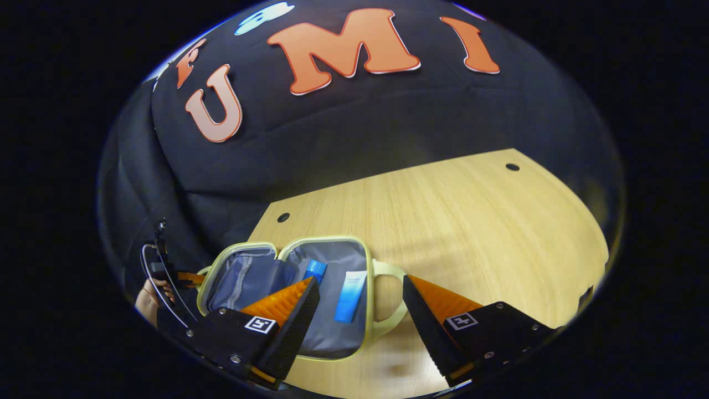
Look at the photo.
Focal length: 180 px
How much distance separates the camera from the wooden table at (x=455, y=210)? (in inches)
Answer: About 15.2 in
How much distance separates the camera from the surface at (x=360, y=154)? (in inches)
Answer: About 21.2 in
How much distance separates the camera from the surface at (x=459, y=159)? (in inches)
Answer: About 21.1 in
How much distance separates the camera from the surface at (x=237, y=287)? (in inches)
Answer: About 13.5 in
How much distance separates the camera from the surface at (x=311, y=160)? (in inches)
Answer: About 21.6 in
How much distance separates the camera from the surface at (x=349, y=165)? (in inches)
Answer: About 22.5 in
